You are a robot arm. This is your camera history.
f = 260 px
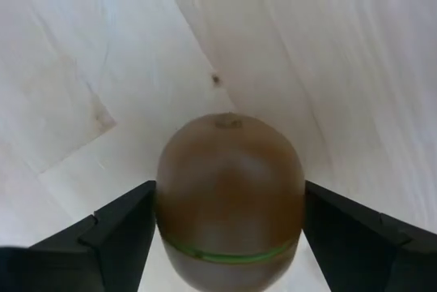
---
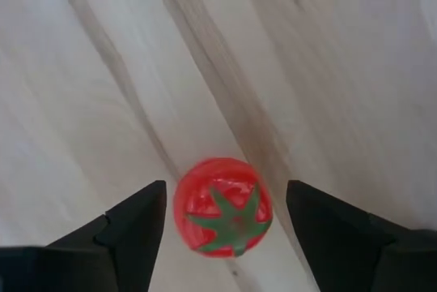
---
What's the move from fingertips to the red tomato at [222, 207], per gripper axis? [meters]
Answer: Left 0.002 m, then down 0.015 m, then forward 0.013 m.
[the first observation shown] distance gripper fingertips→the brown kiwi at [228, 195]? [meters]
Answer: 0.024 m.
